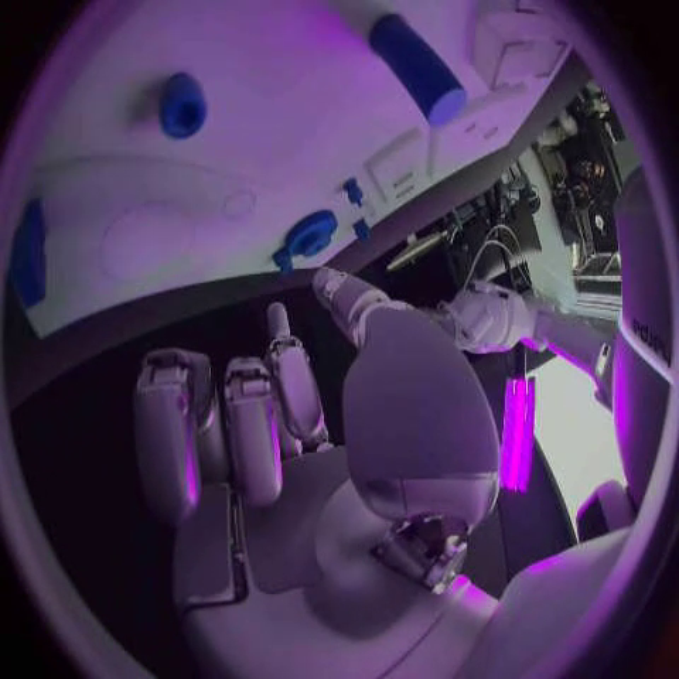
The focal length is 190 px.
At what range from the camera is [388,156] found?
126 millimetres

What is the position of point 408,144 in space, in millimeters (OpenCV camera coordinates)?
(60, -127, 118)

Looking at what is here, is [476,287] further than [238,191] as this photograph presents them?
Yes

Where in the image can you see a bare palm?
(282, 467)

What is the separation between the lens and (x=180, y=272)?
0.121 meters

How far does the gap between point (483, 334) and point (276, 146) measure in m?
0.315

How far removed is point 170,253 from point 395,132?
0.176 metres

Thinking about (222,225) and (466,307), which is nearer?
(222,225)

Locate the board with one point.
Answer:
[212, 171]

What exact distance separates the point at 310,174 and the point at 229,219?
2.45 inches

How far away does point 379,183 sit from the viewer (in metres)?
0.161

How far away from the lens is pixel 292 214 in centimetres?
15.4

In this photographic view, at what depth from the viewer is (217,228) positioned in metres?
0.111

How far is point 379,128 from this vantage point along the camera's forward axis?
0.098m

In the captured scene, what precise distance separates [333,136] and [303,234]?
0.091 m

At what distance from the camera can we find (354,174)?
14.3cm

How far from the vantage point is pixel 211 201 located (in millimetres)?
88

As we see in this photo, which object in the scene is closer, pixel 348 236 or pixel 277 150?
pixel 277 150

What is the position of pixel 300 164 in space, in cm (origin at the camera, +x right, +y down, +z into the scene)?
(-2.1, -9.0, 10.2)
